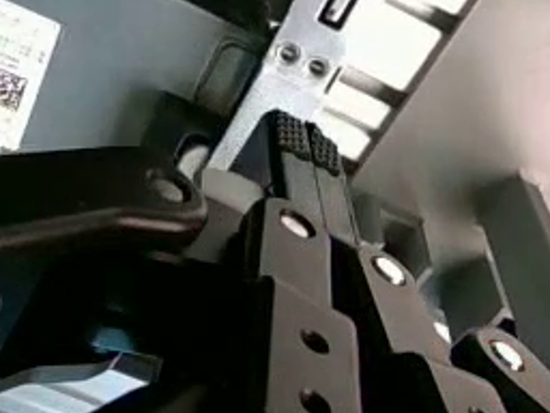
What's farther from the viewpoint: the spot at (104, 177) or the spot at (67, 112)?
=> spot at (67, 112)
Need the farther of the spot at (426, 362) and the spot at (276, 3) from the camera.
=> spot at (276, 3)
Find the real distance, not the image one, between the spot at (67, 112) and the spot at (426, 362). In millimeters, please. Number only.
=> 134
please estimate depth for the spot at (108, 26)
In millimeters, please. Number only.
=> 198
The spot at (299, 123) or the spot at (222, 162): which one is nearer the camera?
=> spot at (299, 123)
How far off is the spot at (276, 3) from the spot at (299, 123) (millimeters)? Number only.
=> 67
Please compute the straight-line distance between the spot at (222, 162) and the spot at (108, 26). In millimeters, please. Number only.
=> 41
